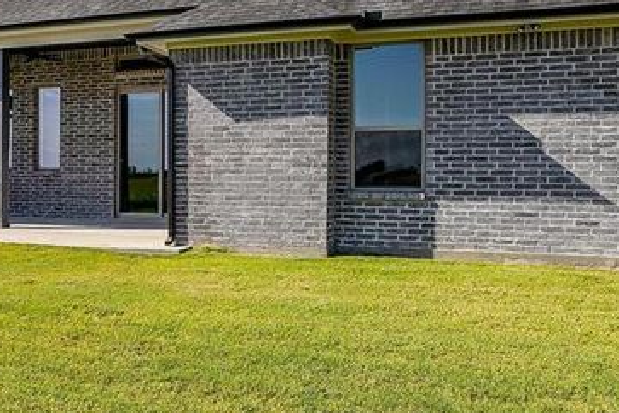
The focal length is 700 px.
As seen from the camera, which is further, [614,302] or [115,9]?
[115,9]

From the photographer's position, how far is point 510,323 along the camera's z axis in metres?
5.96

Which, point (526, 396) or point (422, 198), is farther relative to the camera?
point (422, 198)

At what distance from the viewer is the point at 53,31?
1059 cm

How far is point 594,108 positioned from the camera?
8.97 m

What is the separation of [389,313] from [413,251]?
3375 mm

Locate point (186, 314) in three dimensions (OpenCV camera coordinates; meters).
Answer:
(-1.02, 0.89, 5.69)

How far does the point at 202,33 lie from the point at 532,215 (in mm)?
4615

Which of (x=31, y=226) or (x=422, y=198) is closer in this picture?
(x=422, y=198)

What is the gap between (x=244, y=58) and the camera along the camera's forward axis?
9295 millimetres

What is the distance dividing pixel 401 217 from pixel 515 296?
258 centimetres

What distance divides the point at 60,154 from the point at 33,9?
133 inches

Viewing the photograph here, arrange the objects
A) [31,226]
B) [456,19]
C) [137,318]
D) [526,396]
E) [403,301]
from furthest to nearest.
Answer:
[31,226] > [456,19] > [403,301] > [137,318] > [526,396]

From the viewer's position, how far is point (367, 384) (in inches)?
169

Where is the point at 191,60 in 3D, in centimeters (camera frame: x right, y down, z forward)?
(-163, -201, 946)

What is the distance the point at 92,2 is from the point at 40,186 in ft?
14.7

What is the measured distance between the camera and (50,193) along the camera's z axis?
13544 mm

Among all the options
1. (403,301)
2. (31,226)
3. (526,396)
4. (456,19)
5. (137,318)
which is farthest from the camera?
(31,226)

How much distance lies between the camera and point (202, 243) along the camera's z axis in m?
9.50

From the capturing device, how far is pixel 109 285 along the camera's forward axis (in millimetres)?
6719

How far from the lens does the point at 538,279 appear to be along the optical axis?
8.00m

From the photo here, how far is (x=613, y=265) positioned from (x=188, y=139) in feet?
17.2

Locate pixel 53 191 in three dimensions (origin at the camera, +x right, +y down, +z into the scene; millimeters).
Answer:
(-5195, -293, 13516)
